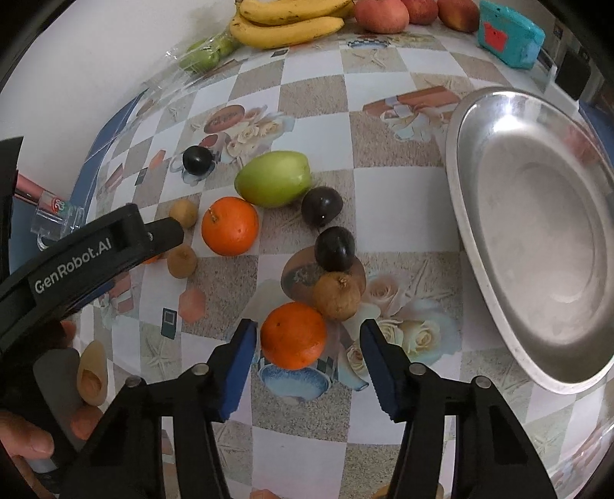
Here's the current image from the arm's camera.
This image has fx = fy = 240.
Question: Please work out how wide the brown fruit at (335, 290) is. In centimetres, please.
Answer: Just about 2.5 centimetres.

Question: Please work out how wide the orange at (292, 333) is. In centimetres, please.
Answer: Just about 3.4 centimetres.

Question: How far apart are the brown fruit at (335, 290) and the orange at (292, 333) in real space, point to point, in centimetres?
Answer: I get 3.1 centimetres.

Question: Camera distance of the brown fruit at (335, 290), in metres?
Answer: The depth is 0.118 metres.

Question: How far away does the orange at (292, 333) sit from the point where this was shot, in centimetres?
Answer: Around 11.3 centimetres.

